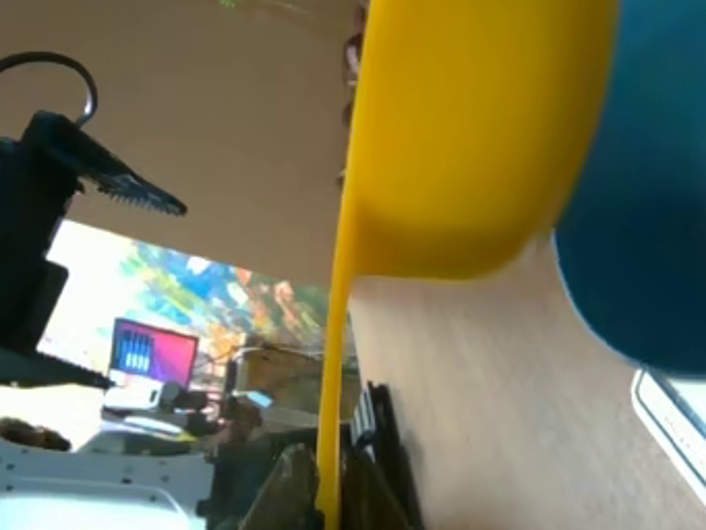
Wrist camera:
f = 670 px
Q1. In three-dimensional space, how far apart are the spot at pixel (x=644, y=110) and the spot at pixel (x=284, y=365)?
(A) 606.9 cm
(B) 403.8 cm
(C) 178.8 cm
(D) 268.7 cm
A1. D

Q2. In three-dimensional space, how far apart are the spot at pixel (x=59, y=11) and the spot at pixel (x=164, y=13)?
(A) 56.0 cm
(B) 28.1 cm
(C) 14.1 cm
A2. C

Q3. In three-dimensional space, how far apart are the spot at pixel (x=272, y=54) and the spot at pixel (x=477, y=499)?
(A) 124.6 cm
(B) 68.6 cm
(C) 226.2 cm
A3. B

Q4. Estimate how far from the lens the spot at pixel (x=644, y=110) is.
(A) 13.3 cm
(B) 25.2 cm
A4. B

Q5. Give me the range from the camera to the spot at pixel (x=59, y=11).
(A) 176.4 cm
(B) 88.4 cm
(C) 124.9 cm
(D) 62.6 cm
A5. B

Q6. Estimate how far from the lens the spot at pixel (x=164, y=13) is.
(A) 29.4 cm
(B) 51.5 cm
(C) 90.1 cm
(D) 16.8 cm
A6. C

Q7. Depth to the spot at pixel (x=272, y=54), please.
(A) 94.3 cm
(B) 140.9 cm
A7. A

